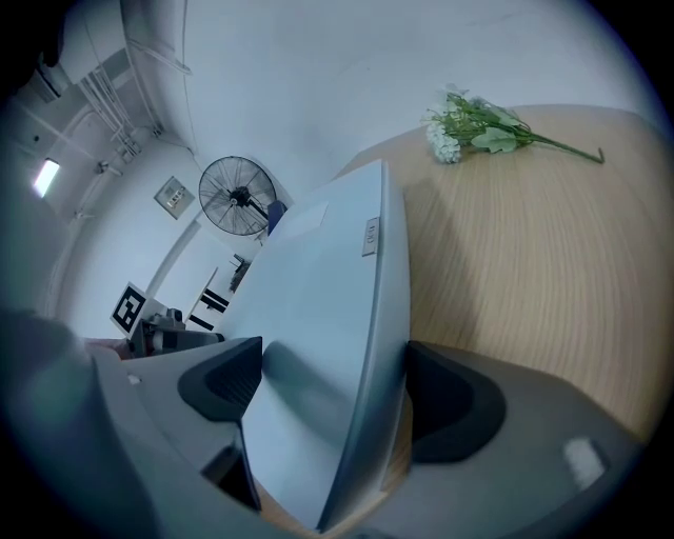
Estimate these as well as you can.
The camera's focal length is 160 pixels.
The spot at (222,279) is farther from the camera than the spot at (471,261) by 2.2 m.
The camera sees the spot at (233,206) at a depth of 1.3 m.
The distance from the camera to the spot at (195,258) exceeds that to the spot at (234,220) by 0.7 m.
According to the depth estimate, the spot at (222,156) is 1.3 m from the camera.
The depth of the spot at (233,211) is 1.3 m.
